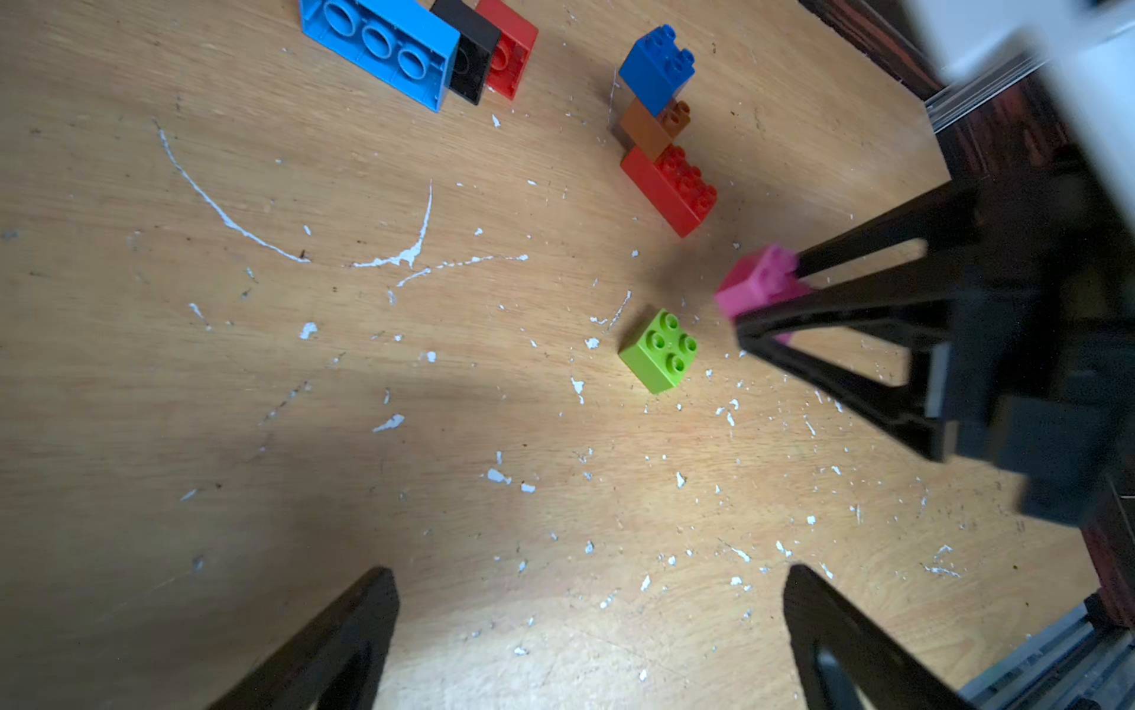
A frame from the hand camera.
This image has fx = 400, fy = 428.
**Question:** In the wrist camera image, does the blue brick near column 388, row 35 need to be moved right or left to be at the green brick near column 660, row 356?
**Answer:** right

**Question:** Horizontal centring check: should the pink brick near column 762, row 282 move left or right, with the camera held still?
**Answer:** left

**Question:** Is the green brick near column 660, row 356 under 2 centimetres across?
**Answer:** nope

